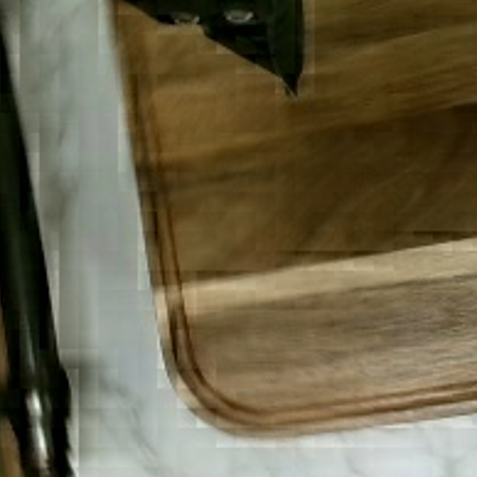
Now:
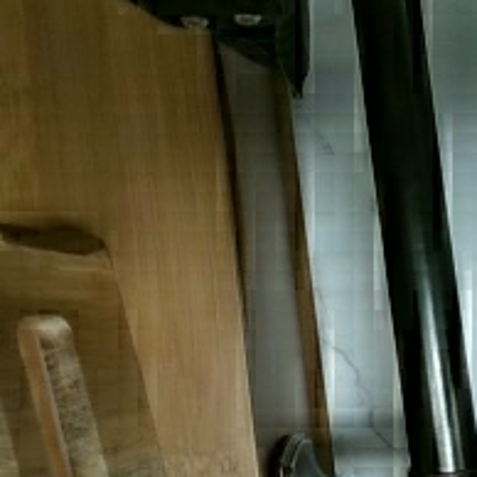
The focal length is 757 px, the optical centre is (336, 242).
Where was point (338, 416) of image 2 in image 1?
hidden
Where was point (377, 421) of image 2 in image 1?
hidden
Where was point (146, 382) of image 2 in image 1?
out of view
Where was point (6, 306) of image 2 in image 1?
out of view
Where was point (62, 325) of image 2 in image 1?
out of view
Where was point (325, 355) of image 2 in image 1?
hidden
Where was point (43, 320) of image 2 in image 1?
out of view
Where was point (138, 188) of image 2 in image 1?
out of view
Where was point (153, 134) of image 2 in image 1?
out of view
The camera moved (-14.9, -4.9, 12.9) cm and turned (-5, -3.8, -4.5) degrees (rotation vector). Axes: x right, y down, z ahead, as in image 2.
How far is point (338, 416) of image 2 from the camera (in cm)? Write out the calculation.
Match in image 1: hidden, so can't triangulate
Depth: about 30.8 cm
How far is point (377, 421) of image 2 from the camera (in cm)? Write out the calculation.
Match in image 1: hidden, so can't triangulate
Depth: about 30.7 cm
